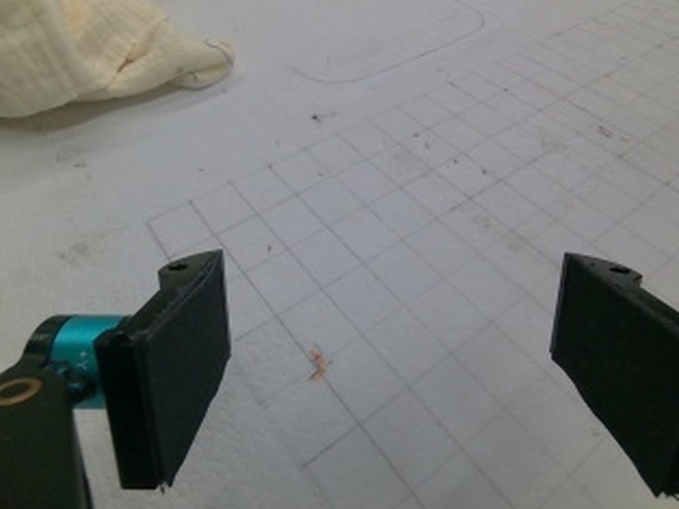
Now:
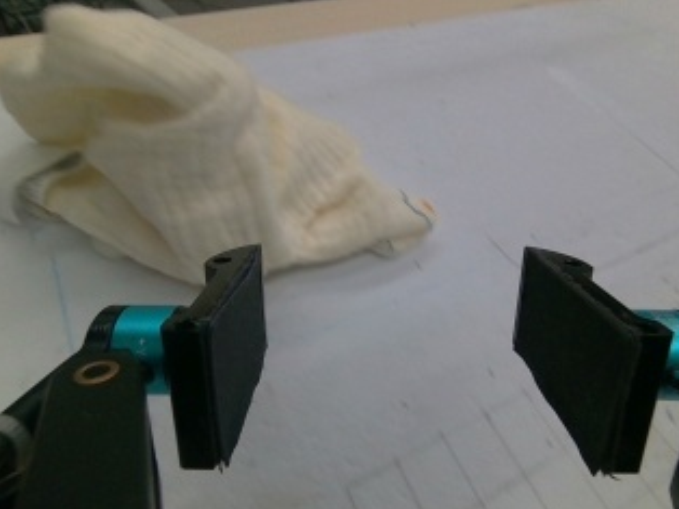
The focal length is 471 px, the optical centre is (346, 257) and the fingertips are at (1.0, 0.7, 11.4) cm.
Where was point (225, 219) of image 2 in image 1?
[26, 49]
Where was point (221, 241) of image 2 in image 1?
[29, 69]
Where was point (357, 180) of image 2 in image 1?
[156, 28]
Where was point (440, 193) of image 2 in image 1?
[235, 32]
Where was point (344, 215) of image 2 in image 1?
[151, 60]
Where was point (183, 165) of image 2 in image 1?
out of view
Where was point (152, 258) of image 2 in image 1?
out of view
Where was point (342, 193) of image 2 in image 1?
[145, 41]
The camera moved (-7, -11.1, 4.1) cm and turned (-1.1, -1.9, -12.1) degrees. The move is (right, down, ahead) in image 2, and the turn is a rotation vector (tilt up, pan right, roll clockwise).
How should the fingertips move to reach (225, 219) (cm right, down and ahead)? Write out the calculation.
In image 1: (26, 49)
Lens distortion: small
With the camera's turn undone = (26, 49) rotated by (1.1, 1.9, 12.1) degrees = (96, -18)
Shift in y = -18 - 219 = -237 px
Pixels from centre = -18 - 257 = -275 px
Depth = (focal length * move down - pixels from centre * move ahead) / shift = (471 * (-11.1) - (-275) * 4.1) / (-237) = (-5228.1 - (-1127.5)) / (-237) = -4100.6 / (-237) = 17.3 cm
Right of the camera = (x - centre x) * depth / focal length = (225 - 346) * 17.3 / 471 = -4.4 cm
Down from the camera = (y - centre y) * depth / focal length = (219 - 257) * 17.3 / 471 = -1.4 cm
Offset = (right, down, depth) - fingertips = (-4.4, -1.4, 17.3) - (1.0, 0.7, 11.4) = (-5.4, -2.1, 5.9) cm
Between the fingers? no
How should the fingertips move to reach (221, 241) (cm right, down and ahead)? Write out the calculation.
In image 1: (29, 69)
Lens distortion: small
With the camera's turn undone = (29, 69) rotated by (1.1, 1.9, 12.1) degrees = (95, 2)
Shift in y = 2 - 241 = -239 px
Pixels from centre = 2 - 257 = -255 px
Depth = (focal length * move down - pixels from centre * move ahead) / shift = (471 * (-11.1) - (-255) * 4.1) / (-239) = (-5228.1 - (-1045.5)) / (-239) = -4182.6 / (-239) = 17.5 cm
Right of the camera = (x - centre x) * depth / focal length = (221 - 346) * 17.5 / 471 = -4.6 cm
Down from the camera = (y - centre y) * depth / focal length = (241 - 257) * 17.5 / 471 = -0.6 cm
Offset = (right, down, depth) - fingertips = (-4.6, -0.6, 17.5) - (1.0, 0.7, 11.4) = (-5.6, -1.3, 6.1) cm
Between the fingers? no
